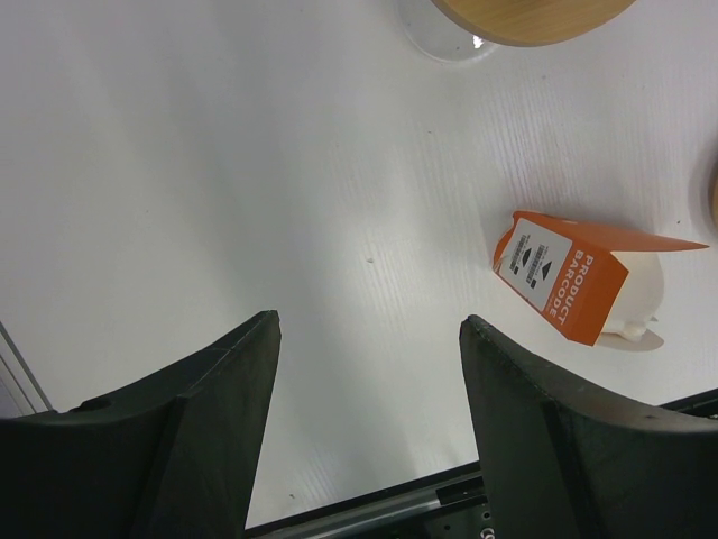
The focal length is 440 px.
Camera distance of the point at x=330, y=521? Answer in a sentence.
The depth of the point at x=330, y=521 is 0.414 m.
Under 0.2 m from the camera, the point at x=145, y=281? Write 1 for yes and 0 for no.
0
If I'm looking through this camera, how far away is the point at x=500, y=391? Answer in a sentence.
From the lens, the point at x=500, y=391 is about 0.103 m away.
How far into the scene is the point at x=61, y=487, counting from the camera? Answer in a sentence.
The range from the camera to the point at x=61, y=487 is 0.051 m.
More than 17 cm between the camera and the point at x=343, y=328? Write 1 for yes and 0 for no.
1
